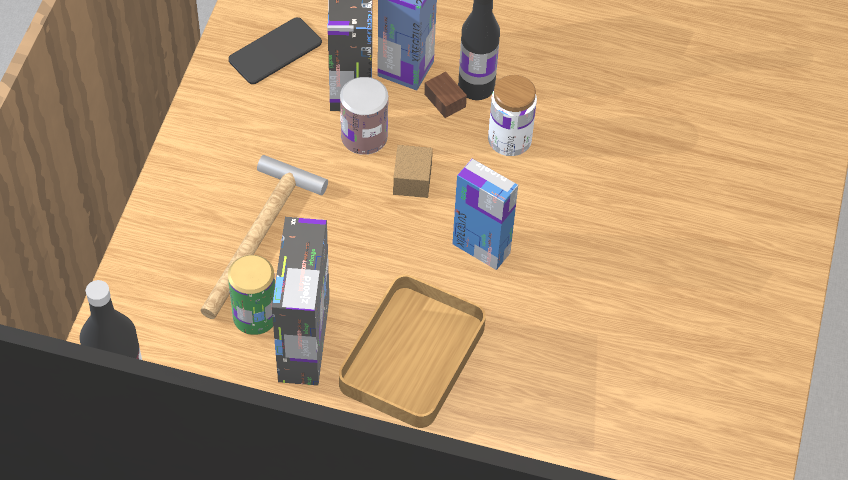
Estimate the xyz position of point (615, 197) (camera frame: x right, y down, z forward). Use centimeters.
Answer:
(29.8, -6.6, 281.7)

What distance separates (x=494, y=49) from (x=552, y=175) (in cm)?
21.7

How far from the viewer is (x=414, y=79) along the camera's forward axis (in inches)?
114.30

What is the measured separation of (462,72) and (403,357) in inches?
19.92

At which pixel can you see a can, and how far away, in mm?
[364,115], 2763 mm

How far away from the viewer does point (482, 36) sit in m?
2.79

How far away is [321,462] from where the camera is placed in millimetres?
2157

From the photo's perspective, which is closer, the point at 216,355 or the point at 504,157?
the point at 216,355

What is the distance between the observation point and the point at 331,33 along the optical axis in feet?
8.98

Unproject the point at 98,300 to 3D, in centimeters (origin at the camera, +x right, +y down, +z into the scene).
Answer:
(-42.0, 7.8, 233.8)

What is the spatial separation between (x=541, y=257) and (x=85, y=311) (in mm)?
687

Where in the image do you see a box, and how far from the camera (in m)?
(348, 44), 2.760 m

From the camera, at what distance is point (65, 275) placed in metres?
3.20

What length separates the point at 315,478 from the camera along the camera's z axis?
2.20 m

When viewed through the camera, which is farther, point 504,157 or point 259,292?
point 504,157

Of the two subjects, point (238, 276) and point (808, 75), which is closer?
point (238, 276)

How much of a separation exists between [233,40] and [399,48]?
0.982 feet

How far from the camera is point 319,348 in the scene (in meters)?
2.58

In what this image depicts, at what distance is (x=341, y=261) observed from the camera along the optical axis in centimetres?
273.8
